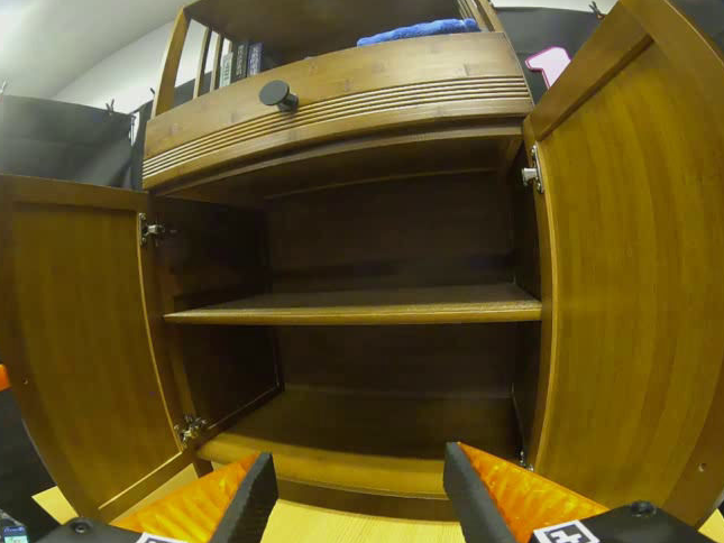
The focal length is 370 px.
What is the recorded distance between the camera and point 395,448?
1.774 feet

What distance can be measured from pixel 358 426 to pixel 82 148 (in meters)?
1.505

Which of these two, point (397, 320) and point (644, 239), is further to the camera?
point (397, 320)

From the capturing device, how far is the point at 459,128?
1.199 feet

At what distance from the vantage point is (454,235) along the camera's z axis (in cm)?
72.8

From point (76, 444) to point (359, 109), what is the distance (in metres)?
0.604

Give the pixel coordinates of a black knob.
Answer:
(277, 93)

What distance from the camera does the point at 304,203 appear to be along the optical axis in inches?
32.05

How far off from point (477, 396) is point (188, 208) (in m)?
0.756

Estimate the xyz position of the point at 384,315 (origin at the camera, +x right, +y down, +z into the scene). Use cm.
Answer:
(2.5, 5.6, 39.3)

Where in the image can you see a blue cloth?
[418,31]

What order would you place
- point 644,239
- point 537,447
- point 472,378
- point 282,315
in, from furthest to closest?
point 472,378 → point 282,315 → point 537,447 → point 644,239

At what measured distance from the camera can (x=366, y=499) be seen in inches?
19.32

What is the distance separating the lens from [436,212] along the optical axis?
0.734 meters

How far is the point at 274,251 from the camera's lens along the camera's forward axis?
84.1 cm

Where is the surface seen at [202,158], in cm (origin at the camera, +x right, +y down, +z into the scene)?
(-22.3, -18.7, 45.1)

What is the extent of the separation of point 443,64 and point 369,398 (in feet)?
2.494

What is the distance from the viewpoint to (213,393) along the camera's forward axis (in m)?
0.603

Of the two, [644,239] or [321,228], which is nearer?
[644,239]

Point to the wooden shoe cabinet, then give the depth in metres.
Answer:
[346, 113], 0.388 metres
